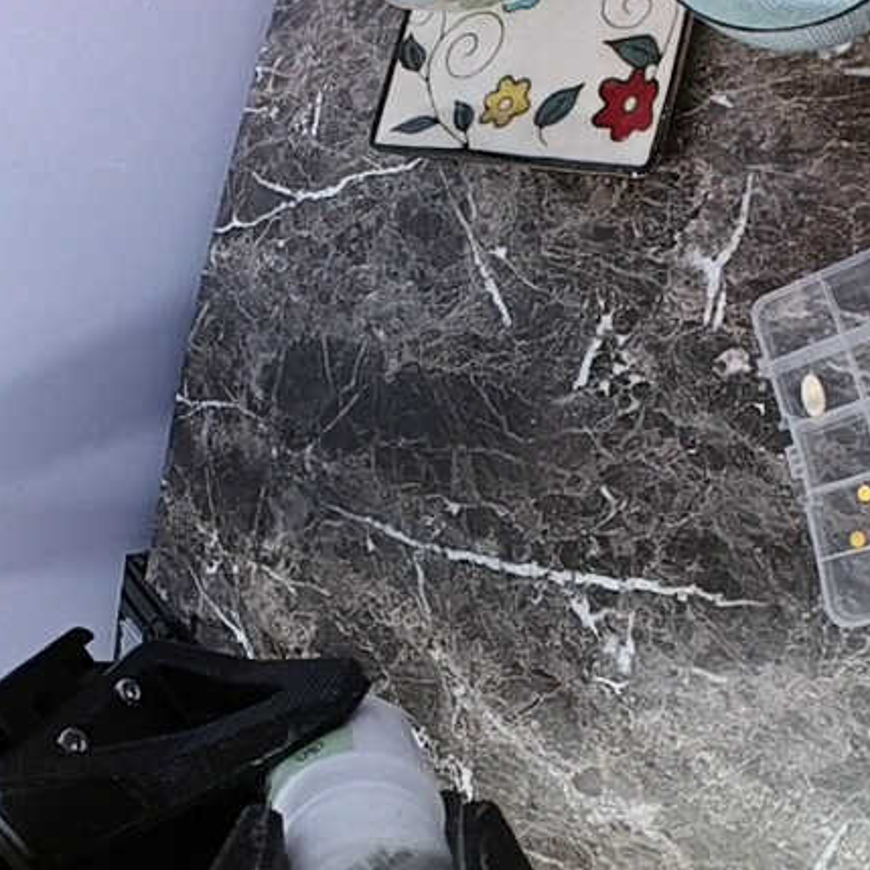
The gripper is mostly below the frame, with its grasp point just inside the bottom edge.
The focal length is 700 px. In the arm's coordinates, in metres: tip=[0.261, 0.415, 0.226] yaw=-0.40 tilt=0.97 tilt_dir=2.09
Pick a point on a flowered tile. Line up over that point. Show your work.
Flowered tile: at (550, 80)
Where the gripper would land: (787, 641)
Error right in the picture ≈ -0.086 m
Error up in the picture ≈ 0.277 m
Picture right, in the arm's axes = (cos(yaw), sin(yaw)) = (cos(-0.40), sin(-0.40)) = (0.921, -0.389)
Picture up, in the arm's axes = (-sin(yaw), cos(yaw)) = (0.389, 0.921)
Move = error right × picture right + error up × picture up = -0.086 × (0.921, -0.389) + 0.277 × (0.389, 0.921) = (0.029, 0.289) m
Goal = tip + move = (0.261, 0.415) + (0.029, 0.289) = (0.290, 0.704) m
Length of the move = √(0.029² + 0.289²) = 0.290 m
Lined up before moving (within 0.02 m)? 0.290 ≥ 0.02, so no
